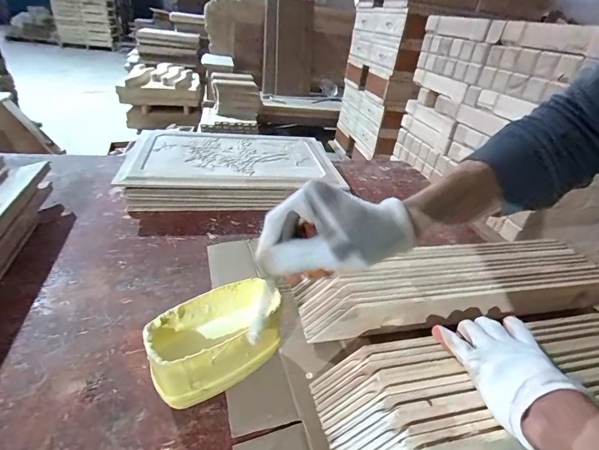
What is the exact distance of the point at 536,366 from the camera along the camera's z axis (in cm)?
33.4

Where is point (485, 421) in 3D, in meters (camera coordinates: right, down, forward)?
(0.179, 0.188, 0.329)

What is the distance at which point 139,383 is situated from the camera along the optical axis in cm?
39.5

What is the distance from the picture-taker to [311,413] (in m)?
0.381

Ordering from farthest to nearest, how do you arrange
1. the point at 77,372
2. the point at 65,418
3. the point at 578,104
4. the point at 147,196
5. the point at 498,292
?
the point at 147,196 > the point at 498,292 > the point at 77,372 > the point at 65,418 > the point at 578,104

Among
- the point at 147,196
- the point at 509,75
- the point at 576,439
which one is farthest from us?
the point at 509,75

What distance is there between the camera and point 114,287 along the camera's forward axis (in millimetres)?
516

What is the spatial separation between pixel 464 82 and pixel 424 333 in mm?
1340

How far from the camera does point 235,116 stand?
2.472 meters

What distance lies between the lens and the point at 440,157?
163.8cm

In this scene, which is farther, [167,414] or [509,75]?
[509,75]

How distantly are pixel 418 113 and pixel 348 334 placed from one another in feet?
5.316

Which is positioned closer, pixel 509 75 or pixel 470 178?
pixel 470 178

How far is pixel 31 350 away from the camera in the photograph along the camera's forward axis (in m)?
0.406

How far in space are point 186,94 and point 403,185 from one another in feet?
7.266

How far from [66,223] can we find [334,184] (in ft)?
1.769

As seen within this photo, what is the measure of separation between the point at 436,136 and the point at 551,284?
125.4 cm

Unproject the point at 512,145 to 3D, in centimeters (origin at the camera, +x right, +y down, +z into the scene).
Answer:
(19.6, -7.3, 31.6)

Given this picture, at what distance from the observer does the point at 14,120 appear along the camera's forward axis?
1939mm

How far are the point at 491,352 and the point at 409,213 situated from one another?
197 mm

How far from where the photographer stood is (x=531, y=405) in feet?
0.980

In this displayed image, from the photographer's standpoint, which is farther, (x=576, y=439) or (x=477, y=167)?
(x=477, y=167)

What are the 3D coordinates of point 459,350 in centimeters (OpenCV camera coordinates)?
(17.5, 13.7, 37.4)
